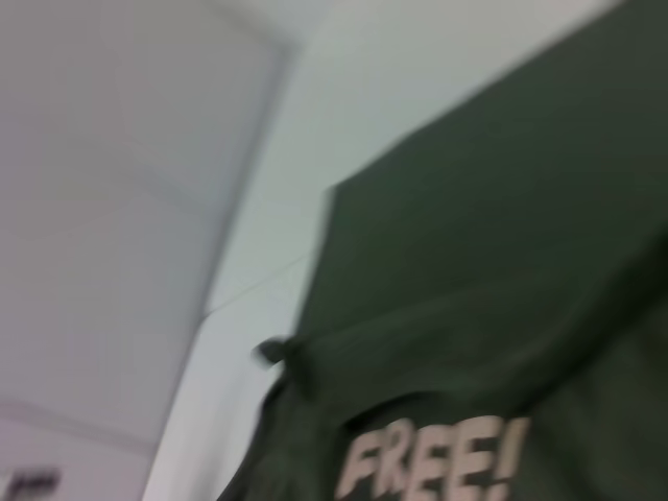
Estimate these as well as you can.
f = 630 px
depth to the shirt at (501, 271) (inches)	17
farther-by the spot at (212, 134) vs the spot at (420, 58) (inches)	13
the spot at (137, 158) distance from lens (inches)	40
